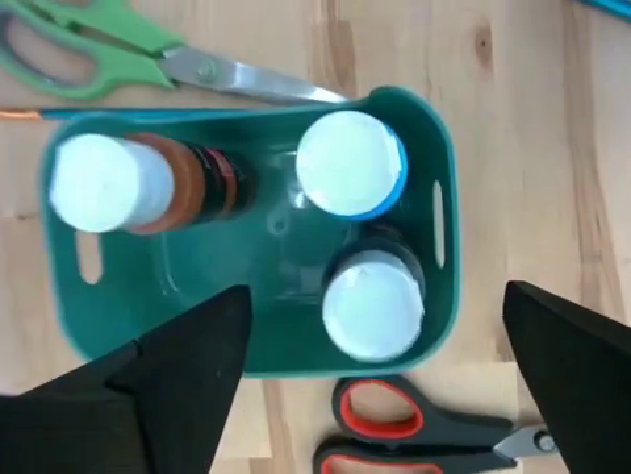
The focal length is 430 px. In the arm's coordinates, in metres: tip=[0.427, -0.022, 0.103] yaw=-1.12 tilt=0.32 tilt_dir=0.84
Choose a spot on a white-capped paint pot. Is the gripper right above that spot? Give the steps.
White-capped paint pot: at (351, 150)
Spot straight below the gripper: (388, 303)
Error right in the image: about -0.010 m
Error up in the image: about 0.038 m
Image right, in the arm's axes = (cos(yaw), sin(yaw)) = (cos(-1.12), sin(-1.12)) = (0.436, -0.900)
Image up, in the arm's axes = (-sin(yaw), cos(yaw)) = (0.900, 0.436)
Move = error right * image right + error up * image up = -0.010 * (0.436, -0.900) + 0.038 * (0.900, 0.436) = (0.030, 0.026) m
Target = tip + move = (0.427, -0.022) + (0.030, 0.026) = (0.457, 0.004) m
Length of the move = sqrt(0.030^2 + 0.026^2) = 0.040 m
Lined up (within 0.02 m)? 0.040 >= 0.02, so no
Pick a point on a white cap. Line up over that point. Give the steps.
White cap: at (111, 191)
Spot straight below the gripper: (388, 303)
Error right in the image: about -0.076 m
Error up in the image: about 0.029 m
Image right, in the arm's axes = (cos(yaw), sin(yaw)) = (cos(-1.12), sin(-1.12)) = (0.436, -0.900)
Image up, in the arm's axes = (-sin(yaw), cos(yaw)) = (0.900, 0.436)
Move = error right * image right + error up * image up = -0.076 * (0.436, -0.900) + 0.029 * (0.900, 0.436) = (-0.007, 0.081) m
Target = tip + move = (0.427, -0.022) + (-0.007, 0.081) = (0.420, 0.059) m
Length of the move = sqrt((-0.007)^2 + 0.081^2) = 0.081 m
Lined up before moving (within 0.02 m)? 0.081 >= 0.02, so no
